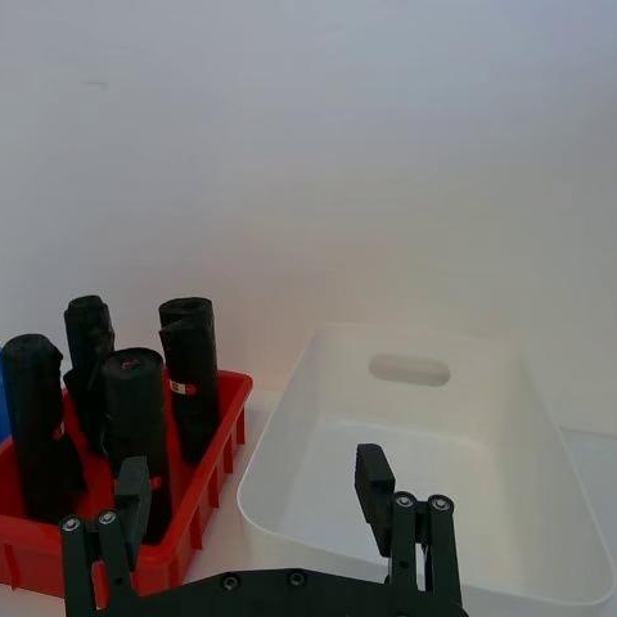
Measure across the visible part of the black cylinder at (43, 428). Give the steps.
Physical size ≈ 3.7 cm
Edge pixels: (11, 434), (62, 425)
Size in the image = √((62 - 11)² + (434 - 425)²) = 52 px
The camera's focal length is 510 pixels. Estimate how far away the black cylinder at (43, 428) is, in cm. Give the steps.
Depth = focal length × physical size / size in the image = 510 × 3.7 / 52 = 36.3 cm
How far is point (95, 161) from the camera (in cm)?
58.0
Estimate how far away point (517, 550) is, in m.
0.372
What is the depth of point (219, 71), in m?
0.506
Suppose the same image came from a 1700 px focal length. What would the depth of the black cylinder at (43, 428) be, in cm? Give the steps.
Depth = focal length × physical size / size in the image = 1700 × 3.7 / 52 = 121.0 cm
